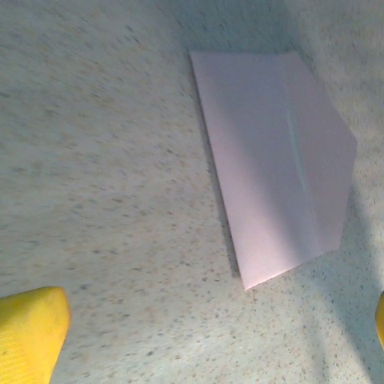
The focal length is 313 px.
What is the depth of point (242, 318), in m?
0.283
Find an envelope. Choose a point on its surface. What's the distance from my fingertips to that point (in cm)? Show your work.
Where the fingertips would meet: pixel (220, 306), depth: about 9.3 cm
Envelope: pixel (273, 168), depth: about 31.5 cm
Forward = object depth - fingertip depth = 31.5 - 9.3 = 22.2 cm
Right of the fingertips: about 5.6 cm
Down from the fingertips: about -5.8 cm
Straight-line distance = sqrt(forward^2 + right^2 + down^2) = sqrt(22.2^2 + 5.6^2 + (-5.8)^2) = 23.6 cm
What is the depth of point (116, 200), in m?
0.239
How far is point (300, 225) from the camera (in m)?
0.325
